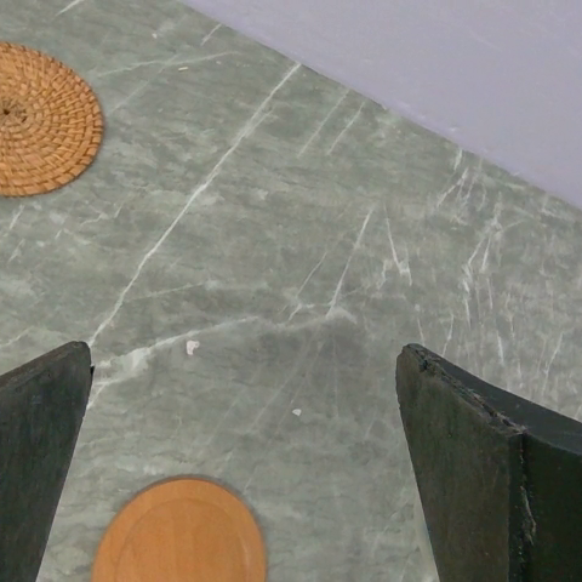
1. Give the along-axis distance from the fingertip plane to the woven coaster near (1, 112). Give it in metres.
around 0.202m
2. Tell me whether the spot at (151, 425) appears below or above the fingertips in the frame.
below
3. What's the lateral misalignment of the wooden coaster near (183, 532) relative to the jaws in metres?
0.036m left
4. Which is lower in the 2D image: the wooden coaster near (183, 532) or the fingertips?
the wooden coaster near (183, 532)
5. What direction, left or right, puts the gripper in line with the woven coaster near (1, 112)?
left
